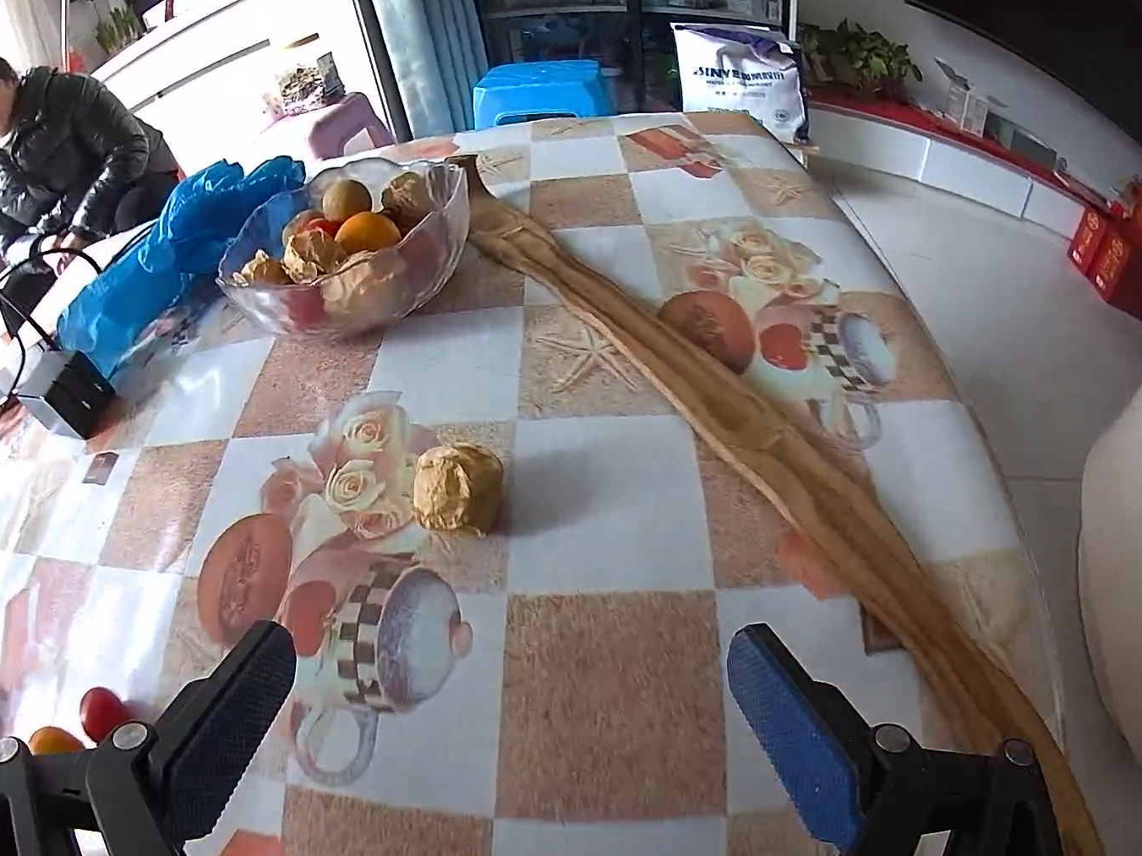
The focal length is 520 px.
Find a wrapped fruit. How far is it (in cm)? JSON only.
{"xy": [459, 487], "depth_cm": 14.8}
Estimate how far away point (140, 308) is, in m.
0.259
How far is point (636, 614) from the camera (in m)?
0.143
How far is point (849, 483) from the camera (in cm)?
14.1
